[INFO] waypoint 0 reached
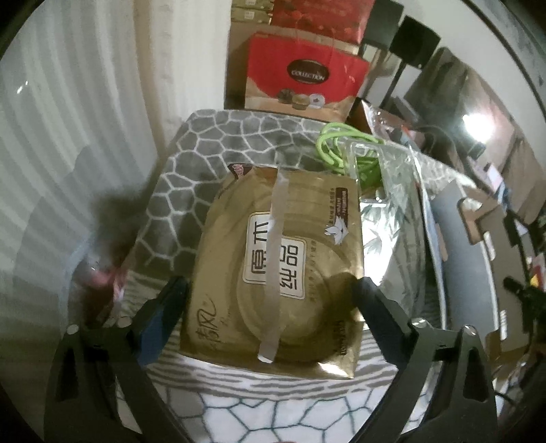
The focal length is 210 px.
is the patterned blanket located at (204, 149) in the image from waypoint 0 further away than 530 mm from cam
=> no
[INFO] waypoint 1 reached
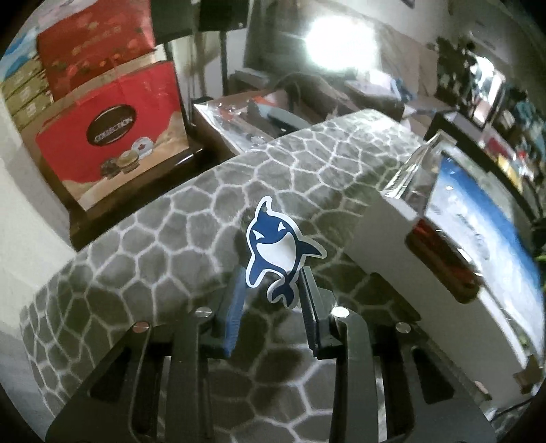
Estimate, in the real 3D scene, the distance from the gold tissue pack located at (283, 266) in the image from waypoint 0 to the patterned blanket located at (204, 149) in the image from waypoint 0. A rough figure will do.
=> approx. 172 mm
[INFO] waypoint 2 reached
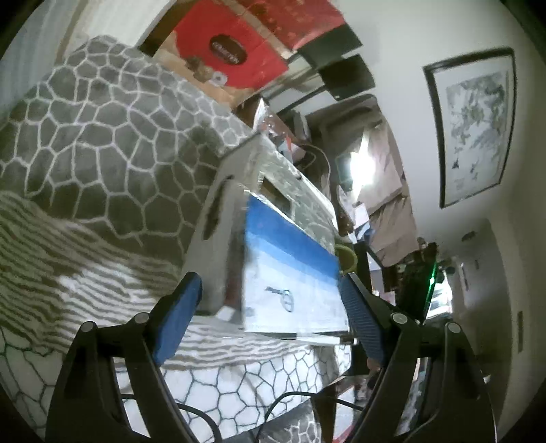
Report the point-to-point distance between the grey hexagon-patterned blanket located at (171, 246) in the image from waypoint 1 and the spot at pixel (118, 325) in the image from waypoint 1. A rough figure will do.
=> approx. 73 mm
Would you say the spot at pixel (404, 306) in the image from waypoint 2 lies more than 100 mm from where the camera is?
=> yes
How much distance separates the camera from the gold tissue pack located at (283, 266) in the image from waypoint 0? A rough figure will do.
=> approx. 102 mm
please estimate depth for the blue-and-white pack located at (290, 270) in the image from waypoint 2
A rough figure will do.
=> approx. 169 mm
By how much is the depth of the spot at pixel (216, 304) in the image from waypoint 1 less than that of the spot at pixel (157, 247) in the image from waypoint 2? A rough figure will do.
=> 66 mm
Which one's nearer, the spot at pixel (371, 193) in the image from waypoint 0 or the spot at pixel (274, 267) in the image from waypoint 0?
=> the spot at pixel (274, 267) in the image from waypoint 0
